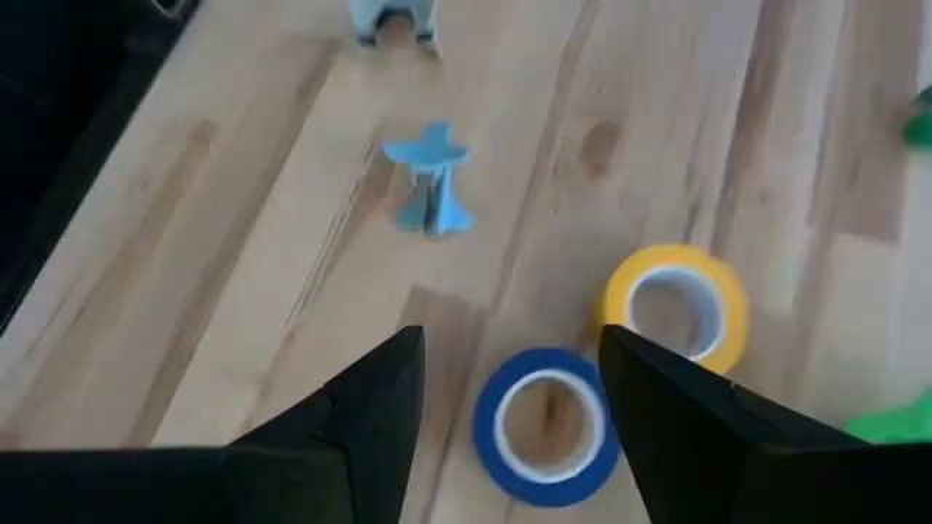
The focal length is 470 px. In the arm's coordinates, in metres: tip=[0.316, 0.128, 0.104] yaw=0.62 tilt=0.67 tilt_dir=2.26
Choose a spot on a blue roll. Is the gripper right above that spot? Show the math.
Blue roll: pixel (542, 424)
Going straight down, the gripper lands at: (513, 375)
Error right in the image ≈ 0.013 m
Error up in the image ≈ -0.020 m
Image right, in the arm's axes = (cos(yaw), sin(yaw)) = (cos(0.62), sin(0.62)) = (0.814, 0.581)
Image up, in the arm's axes = (-sin(yaw), cos(yaw)) = (-0.581, 0.814)
Move = error right × image right + error up × image up = 0.013 × (0.814, 0.581) + (-0.020) × (-0.581, 0.814) = (0.022, -0.009) m
Target = tip + move = (0.316, 0.128) + (0.022, -0.009) = (0.338, 0.119) m
Length of the move = √(0.022² + (-0.009)²) = 0.024 m
Lined up (within 0.02 m)? 0.024 ≥ 0.02, so no
